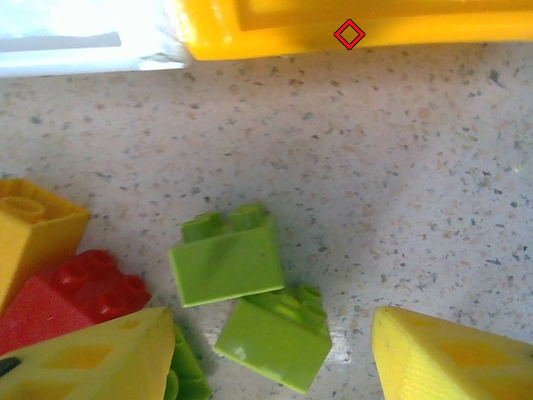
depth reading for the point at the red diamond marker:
9 centimeters
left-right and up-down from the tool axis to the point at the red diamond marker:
Right: 2 centimeters, up: 7 centimeters
